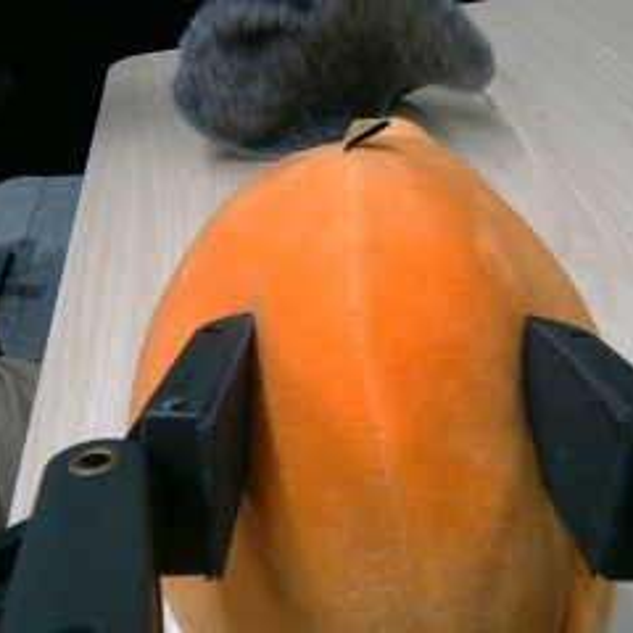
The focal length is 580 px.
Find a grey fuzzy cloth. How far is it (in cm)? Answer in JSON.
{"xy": [299, 67], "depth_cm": 30.3}
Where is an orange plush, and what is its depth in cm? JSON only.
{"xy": [389, 270], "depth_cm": 9.1}
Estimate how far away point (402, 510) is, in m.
0.075
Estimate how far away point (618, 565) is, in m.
0.067
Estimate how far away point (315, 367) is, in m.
0.083
